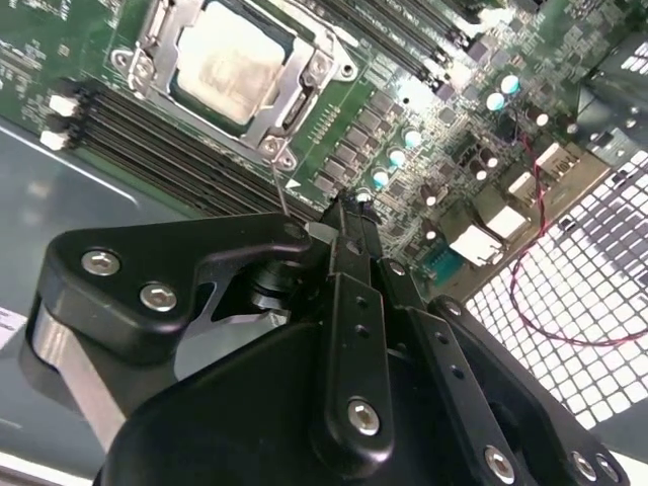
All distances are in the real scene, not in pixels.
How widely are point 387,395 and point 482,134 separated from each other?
0.562 ft

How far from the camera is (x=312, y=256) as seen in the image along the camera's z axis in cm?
11.5

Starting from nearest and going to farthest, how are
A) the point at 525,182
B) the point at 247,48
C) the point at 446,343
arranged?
1. the point at 446,343
2. the point at 247,48
3. the point at 525,182

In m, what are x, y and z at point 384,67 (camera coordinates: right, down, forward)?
(0.029, -0.082, 0.188)

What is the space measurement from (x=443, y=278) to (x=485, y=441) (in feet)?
0.59

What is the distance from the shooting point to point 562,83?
7.43 inches

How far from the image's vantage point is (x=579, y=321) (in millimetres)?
152

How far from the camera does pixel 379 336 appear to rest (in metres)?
0.08

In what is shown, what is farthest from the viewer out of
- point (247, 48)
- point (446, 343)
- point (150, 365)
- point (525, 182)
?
point (525, 182)

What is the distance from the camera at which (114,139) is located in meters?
0.21

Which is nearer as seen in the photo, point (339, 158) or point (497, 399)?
point (497, 399)

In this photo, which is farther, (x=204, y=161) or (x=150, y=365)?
(x=204, y=161)

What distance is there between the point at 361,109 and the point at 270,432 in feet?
0.56

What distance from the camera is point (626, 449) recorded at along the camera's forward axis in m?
0.12

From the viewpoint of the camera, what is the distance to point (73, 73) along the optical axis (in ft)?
0.64

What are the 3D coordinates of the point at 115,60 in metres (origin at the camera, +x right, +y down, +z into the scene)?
(-0.099, -0.087, 0.191)

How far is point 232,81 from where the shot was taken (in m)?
0.19

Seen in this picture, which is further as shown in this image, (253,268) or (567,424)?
(253,268)

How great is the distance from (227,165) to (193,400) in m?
0.17

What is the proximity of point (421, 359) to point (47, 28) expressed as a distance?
220 millimetres

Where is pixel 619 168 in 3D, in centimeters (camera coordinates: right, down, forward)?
(12.8, -3.1, 17.1)

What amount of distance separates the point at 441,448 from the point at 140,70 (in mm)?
198

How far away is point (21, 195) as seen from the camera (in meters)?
0.22
